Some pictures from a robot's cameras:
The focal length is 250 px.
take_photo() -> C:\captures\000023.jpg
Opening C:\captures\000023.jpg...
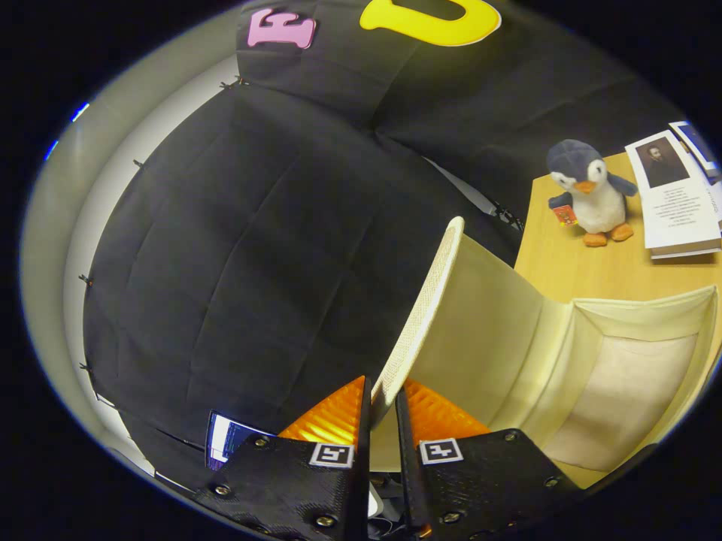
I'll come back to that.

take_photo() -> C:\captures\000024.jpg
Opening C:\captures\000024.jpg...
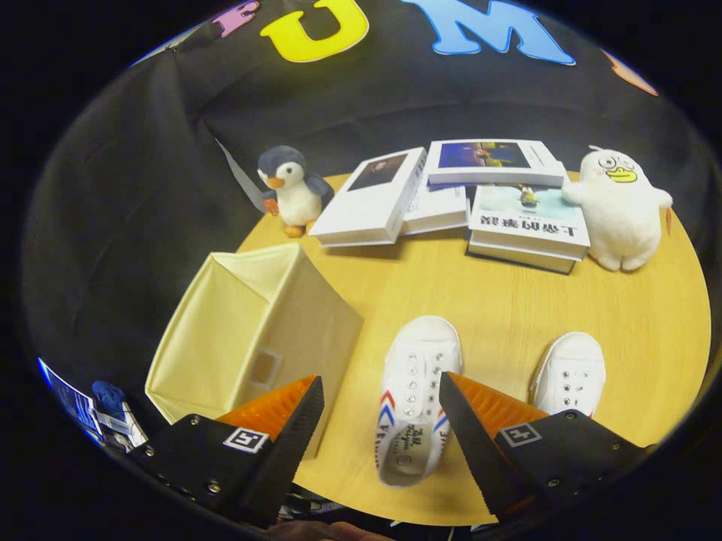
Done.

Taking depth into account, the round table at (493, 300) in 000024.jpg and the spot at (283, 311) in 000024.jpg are twenty-six centimetres apart.
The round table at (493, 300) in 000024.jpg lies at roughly thirty centimetres from the camera.
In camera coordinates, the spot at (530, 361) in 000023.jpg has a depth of seventeen centimetres.
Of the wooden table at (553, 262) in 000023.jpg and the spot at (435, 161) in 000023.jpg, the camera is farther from the spot at (435, 161) in 000023.jpg.
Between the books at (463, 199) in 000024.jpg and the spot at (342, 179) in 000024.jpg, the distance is forty-five centimetres.
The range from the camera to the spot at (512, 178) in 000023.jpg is seventy-three centimetres.
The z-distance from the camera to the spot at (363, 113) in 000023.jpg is seventy-five centimetres.
